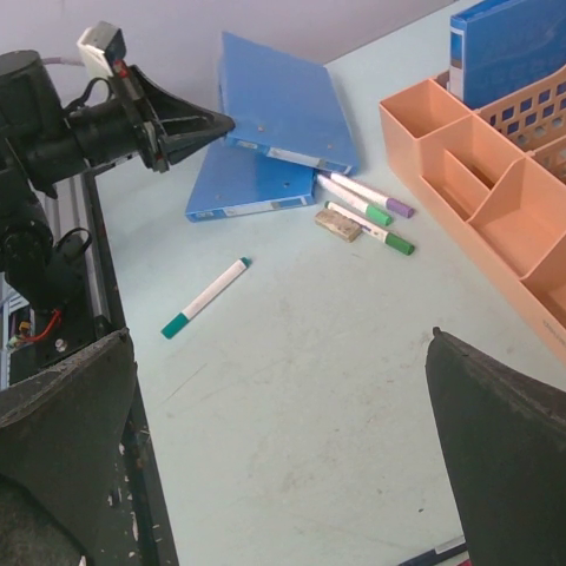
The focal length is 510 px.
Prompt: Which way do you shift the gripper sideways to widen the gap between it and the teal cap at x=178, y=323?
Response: right

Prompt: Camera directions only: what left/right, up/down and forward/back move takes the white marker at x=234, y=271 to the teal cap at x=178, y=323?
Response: 5.7 centimetres left, 5.6 centimetres down, 2.2 centimetres back

